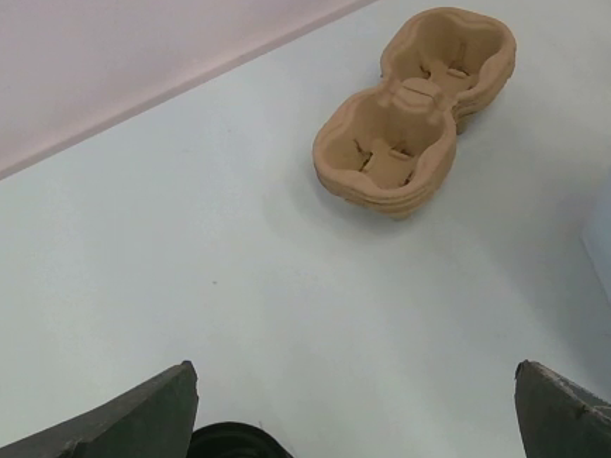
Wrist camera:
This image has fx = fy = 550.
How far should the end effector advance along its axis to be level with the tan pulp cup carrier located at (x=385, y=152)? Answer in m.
0.33 m.

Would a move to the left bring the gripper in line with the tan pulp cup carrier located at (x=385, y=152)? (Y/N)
N.

